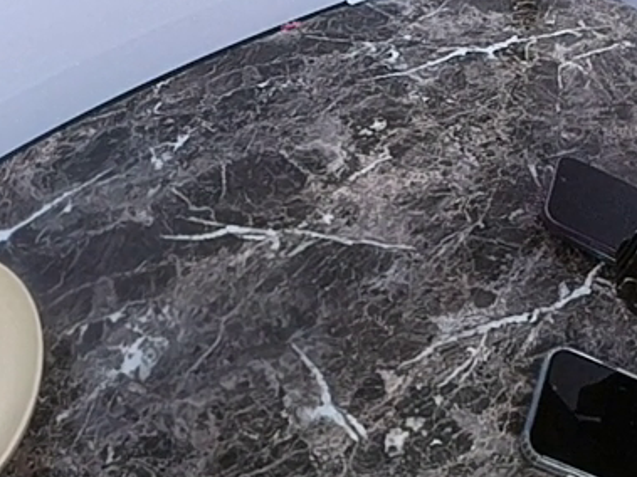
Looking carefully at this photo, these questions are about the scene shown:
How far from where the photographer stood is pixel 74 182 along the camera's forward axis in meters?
0.425

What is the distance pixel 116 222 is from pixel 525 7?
19.92 inches

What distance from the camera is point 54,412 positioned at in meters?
0.304

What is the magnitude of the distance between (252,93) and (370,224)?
0.175 meters

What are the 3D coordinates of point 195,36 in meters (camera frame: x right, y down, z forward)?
(-0.113, -0.198, 0.528)

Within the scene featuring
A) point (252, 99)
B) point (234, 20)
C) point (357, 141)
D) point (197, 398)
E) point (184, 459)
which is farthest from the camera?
point (234, 20)

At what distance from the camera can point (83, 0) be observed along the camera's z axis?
1.424ft

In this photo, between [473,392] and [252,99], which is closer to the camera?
[473,392]

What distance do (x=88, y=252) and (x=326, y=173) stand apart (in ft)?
0.594

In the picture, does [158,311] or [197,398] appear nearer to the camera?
[197,398]

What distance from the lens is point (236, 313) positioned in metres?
0.349

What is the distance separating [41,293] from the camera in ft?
1.176

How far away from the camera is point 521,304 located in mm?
356

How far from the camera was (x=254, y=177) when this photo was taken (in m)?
0.424

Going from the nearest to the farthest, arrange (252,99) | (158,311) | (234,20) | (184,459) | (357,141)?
1. (184,459)
2. (158,311)
3. (357,141)
4. (252,99)
5. (234,20)

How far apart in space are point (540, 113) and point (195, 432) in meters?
0.386

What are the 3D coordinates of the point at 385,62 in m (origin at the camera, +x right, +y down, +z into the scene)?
(0.065, -0.162, 0.519)

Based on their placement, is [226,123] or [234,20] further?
[234,20]

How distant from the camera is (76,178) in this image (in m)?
0.426

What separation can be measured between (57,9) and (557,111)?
43.5cm

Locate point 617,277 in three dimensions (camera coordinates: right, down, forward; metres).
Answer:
(0.120, 0.013, 0.210)

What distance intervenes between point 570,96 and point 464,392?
32.1 centimetres

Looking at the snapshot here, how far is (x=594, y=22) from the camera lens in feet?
1.945
